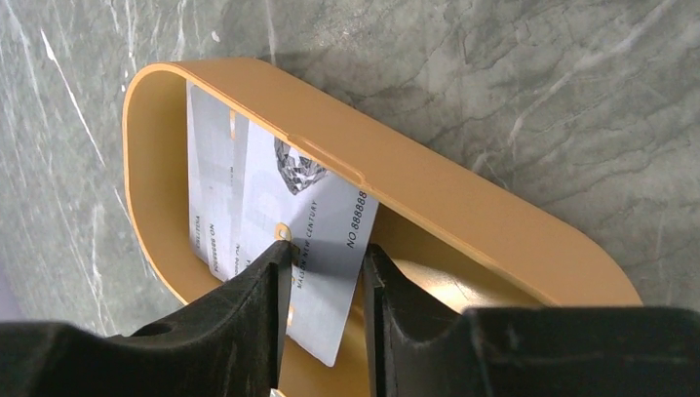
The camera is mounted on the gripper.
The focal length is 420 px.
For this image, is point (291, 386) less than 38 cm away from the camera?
Yes
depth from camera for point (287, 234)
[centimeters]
About 15.8 cm.
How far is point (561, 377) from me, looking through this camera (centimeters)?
3.2 cm from the camera.
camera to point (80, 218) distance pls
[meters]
0.350 m from the camera.
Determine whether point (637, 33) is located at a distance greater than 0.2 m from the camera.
No
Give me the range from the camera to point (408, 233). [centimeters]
I'd say 14.8 cm.
